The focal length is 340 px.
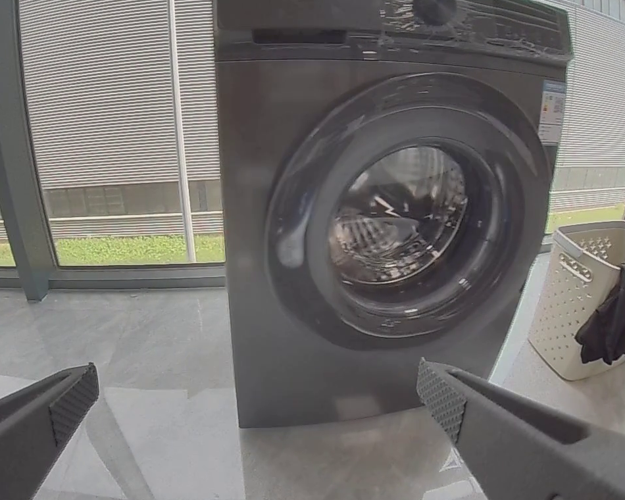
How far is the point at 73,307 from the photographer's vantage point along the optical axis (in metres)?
0.997

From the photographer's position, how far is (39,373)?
72.9 centimetres

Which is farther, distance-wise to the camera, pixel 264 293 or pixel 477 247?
pixel 477 247

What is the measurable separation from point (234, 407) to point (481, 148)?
0.721 metres

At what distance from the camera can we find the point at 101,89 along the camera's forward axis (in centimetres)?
87.0

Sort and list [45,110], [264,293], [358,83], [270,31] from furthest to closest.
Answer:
[45,110]
[264,293]
[358,83]
[270,31]

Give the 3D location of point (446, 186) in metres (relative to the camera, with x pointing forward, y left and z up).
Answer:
(0.545, -0.221, 0.098)

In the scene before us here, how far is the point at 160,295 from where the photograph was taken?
3.700ft

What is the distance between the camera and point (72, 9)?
72.5 centimetres

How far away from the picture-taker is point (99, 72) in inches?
33.21

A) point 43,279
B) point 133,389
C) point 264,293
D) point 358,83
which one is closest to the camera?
point 358,83

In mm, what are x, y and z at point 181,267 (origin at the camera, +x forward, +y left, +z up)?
(1214, 480, -74)

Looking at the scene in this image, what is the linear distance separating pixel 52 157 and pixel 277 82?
1004 mm

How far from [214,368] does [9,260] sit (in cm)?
99.7

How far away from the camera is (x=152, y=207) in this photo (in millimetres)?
1092

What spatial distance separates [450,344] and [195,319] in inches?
28.83

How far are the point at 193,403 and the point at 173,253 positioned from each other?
1.991 feet

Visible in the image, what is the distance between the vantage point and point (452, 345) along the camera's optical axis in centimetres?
68.7

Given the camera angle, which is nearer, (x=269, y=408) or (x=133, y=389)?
(x=269, y=408)

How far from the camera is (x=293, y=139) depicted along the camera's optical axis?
43.2 cm

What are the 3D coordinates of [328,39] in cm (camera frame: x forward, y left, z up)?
(37.7, -2.8, 25.9)

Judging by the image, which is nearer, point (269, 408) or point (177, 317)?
point (269, 408)

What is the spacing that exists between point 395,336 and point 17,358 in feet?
3.294
